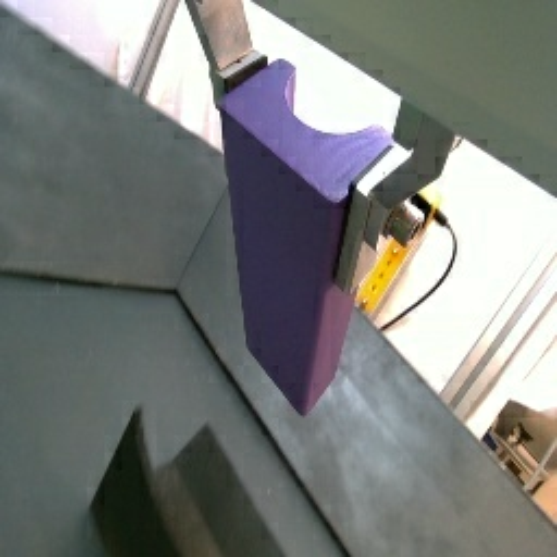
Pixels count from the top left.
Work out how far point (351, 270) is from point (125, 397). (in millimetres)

286 mm

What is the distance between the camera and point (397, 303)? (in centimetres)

59.3 cm

